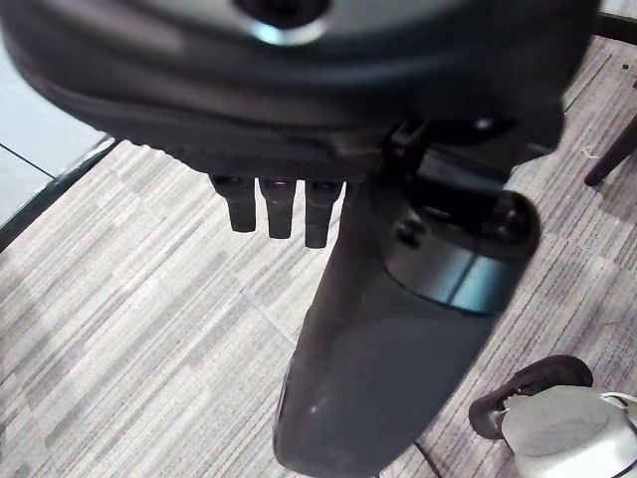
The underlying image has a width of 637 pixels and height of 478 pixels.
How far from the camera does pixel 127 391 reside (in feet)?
2.125

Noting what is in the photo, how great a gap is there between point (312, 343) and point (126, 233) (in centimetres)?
90.2

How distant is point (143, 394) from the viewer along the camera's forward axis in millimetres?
636

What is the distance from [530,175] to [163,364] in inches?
33.97

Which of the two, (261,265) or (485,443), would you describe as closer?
(485,443)

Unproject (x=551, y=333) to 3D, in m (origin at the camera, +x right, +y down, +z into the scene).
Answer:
(0.389, 0.144, 0.511)

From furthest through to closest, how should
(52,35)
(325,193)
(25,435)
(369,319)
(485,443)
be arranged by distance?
(25,435)
(485,443)
(325,193)
(369,319)
(52,35)

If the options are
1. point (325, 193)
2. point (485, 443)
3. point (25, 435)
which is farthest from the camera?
point (25, 435)

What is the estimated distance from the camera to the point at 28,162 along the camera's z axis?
847mm

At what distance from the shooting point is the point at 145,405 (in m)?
0.627

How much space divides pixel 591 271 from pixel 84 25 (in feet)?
2.345

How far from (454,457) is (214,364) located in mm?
467

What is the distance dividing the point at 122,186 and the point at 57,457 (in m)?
0.673

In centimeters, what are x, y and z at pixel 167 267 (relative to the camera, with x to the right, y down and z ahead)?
(-38.0, 4.9, 75.0)

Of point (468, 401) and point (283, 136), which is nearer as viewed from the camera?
point (283, 136)

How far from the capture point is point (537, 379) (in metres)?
0.400

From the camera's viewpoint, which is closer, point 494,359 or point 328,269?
point 328,269

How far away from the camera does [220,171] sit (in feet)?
0.283

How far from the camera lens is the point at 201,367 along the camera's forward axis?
63.2 centimetres

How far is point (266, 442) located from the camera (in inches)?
21.89

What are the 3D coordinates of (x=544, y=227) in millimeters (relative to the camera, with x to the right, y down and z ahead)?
(424, -38, 576)

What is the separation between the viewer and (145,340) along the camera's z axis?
0.687 meters

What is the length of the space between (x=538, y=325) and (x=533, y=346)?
0.126 feet
